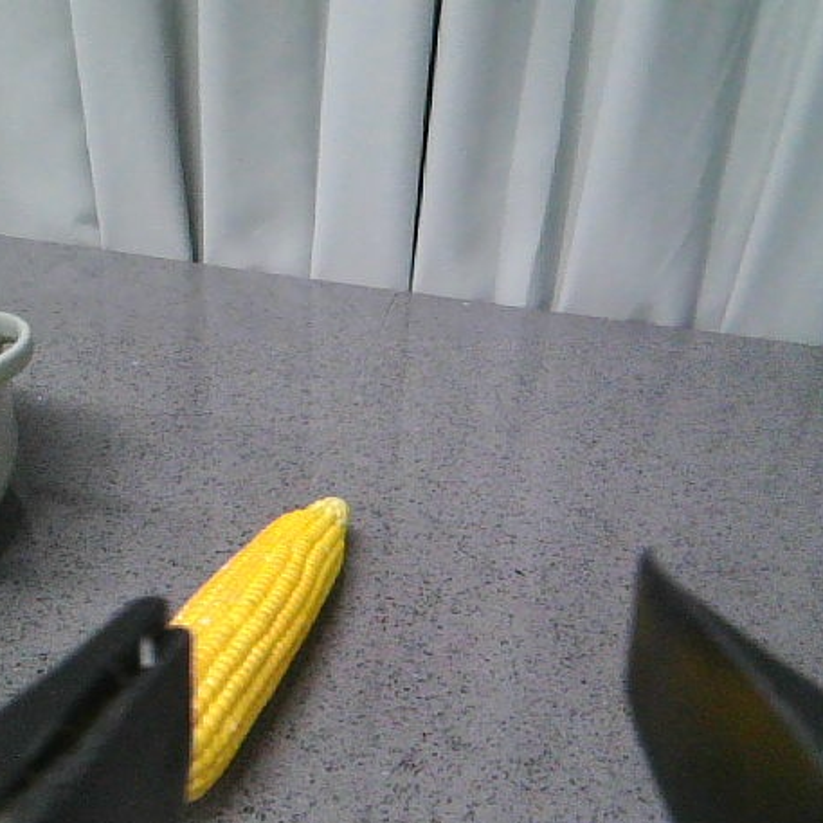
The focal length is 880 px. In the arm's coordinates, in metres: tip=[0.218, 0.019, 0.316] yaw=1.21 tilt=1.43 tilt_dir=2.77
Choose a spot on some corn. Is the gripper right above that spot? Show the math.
Corn: at (247, 620)
Where the gripper would land: below the image
Offset right in the image: about -0.053 m
Offset up in the image: about 0.184 m
Image right, in the arm's axes = (cos(yaw), sin(yaw)) = (cos(1.21), sin(1.21)) = (0.353, 0.936)
Image up, in the arm's axes = (-sin(yaw), cos(yaw)) = (-0.936, 0.353)
Move = offset right * image right + offset up * image up = -0.053 * (0.353, 0.936) + 0.184 * (-0.936, 0.353) = (-0.191, 0.015) m
Goal = tip + move = (0.218, 0.019) + (-0.191, 0.015) = (0.027, 0.034) m
Distance to move = sqrt((-0.191)^2 + 0.015^2) = 0.192 m
Lined up (within 0.02 m)? 0.192 >= 0.02, so no
